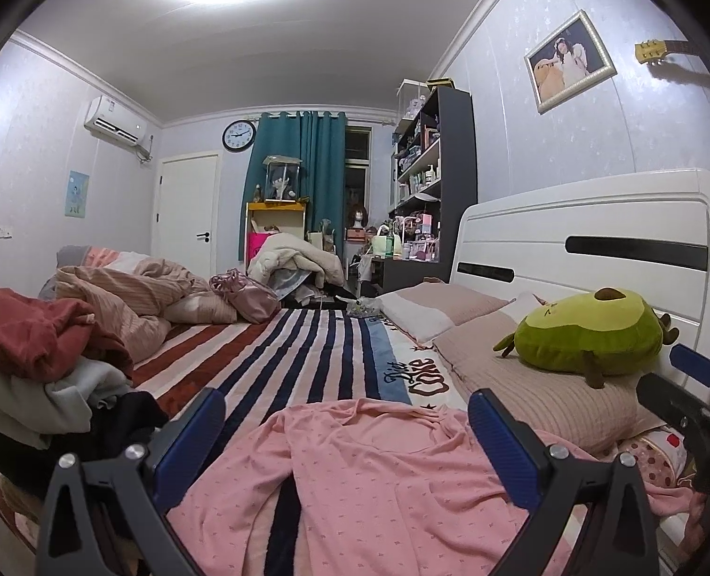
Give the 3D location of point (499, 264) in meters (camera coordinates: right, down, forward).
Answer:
(0.646, -0.114, 1.178)

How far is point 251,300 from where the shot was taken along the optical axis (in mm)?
1142

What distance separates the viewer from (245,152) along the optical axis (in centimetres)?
305.8

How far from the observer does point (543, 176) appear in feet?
3.364

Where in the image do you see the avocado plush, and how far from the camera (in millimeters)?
(589, 331), 406 millimeters

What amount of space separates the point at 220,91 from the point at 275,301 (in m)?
2.888

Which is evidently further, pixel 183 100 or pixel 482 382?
pixel 183 100

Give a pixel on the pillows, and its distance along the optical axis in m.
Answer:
(537,392), 0.424 m

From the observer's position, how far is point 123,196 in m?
2.369

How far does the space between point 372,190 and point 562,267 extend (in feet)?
9.044

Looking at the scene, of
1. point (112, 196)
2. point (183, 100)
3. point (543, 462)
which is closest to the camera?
point (543, 462)

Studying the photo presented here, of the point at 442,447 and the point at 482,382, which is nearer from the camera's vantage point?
the point at 442,447

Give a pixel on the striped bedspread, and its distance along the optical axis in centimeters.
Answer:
(297, 350), 89.3 centimeters

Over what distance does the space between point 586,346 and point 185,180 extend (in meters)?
3.953

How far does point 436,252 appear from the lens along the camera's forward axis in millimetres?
1776

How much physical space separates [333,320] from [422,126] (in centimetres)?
172.5

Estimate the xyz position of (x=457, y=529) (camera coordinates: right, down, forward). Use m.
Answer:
(0.120, 0.270, 0.225)

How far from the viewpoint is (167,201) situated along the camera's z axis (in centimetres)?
301.8

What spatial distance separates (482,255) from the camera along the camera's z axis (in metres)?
1.334

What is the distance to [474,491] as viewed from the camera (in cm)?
28.1
